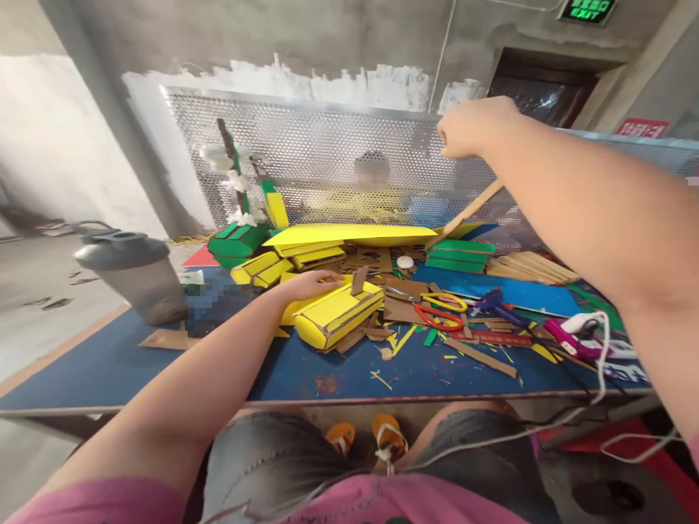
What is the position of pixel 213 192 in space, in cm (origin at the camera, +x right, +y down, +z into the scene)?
(-38.6, -26.9, 72.4)

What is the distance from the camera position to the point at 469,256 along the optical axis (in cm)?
58.3

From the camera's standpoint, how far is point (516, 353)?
379mm

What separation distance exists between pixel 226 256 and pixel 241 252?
37 millimetres

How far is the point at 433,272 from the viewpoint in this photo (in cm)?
62.8

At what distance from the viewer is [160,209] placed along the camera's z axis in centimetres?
245.5

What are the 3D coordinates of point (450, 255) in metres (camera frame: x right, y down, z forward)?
(0.281, -0.025, 0.596)

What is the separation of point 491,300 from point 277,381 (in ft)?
1.506

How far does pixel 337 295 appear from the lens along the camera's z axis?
42.0 centimetres

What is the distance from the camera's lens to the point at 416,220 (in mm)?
1117

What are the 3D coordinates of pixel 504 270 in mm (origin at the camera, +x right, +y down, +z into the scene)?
(469, 32, 633)

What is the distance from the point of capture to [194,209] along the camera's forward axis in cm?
252.1

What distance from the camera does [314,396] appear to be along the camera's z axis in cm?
32.1

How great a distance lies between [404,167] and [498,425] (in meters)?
1.318

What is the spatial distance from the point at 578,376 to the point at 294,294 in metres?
0.517

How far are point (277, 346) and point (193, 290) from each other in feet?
0.917

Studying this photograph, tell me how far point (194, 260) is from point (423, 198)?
994 millimetres

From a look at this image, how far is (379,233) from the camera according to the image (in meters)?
0.560
